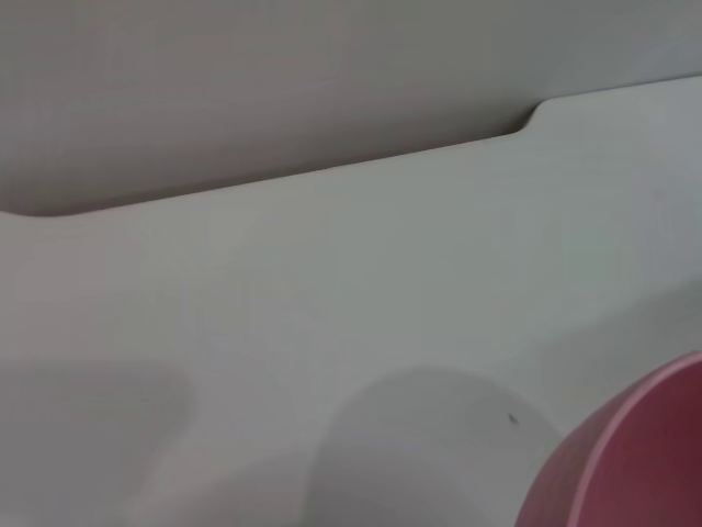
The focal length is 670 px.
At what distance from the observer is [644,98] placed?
0.55 meters

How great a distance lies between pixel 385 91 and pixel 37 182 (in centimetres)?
19.4

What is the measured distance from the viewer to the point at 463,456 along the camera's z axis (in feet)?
1.02

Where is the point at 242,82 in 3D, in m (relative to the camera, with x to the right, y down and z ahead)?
(-0.049, -0.090, 0.328)

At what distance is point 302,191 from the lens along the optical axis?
1.228ft

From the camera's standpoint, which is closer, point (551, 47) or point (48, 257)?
point (48, 257)

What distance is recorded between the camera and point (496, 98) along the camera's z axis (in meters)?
0.46

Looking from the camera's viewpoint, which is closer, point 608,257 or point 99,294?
point 99,294

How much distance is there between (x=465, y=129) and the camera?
0.47 meters

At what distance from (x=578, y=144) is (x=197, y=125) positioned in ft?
0.93

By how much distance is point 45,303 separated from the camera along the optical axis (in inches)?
11.35

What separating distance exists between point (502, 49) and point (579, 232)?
4.90 inches

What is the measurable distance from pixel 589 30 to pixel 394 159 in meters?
0.16

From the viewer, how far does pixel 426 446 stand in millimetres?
308

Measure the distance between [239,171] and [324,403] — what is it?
0.16 m

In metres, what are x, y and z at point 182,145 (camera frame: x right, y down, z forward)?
(-0.083, -0.063, 0.348)

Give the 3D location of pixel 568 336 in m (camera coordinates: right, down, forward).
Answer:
(0.126, 0.039, 0.376)

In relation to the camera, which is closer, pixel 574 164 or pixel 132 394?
pixel 132 394

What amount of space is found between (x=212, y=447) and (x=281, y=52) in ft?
0.61

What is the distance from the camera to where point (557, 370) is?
1.180 ft

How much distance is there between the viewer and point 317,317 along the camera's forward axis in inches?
12.96
